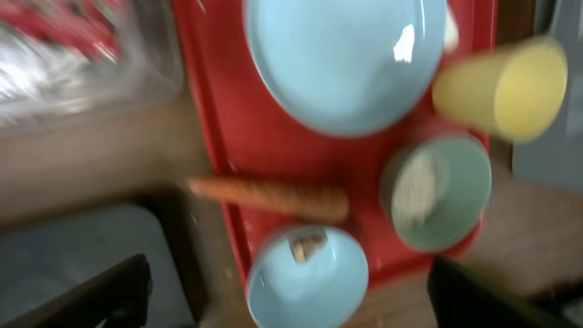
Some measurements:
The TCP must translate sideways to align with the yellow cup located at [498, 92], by 16 cm to the right.
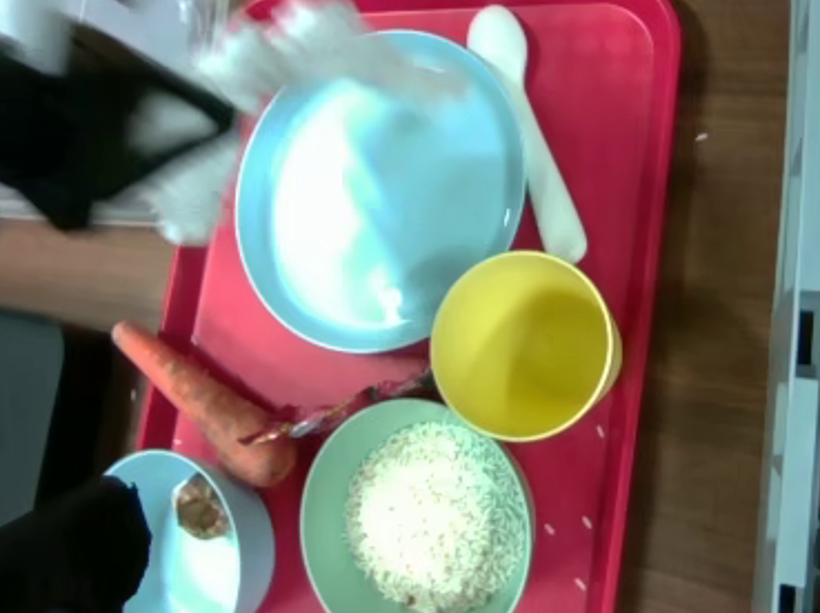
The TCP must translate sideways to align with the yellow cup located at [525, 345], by 2 cm to the right.
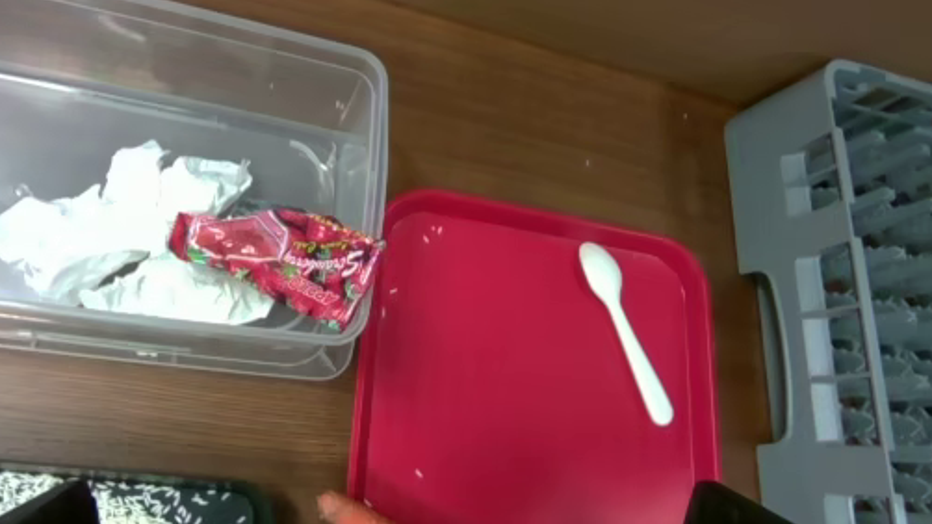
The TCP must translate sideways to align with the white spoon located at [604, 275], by 17 cm to the right.
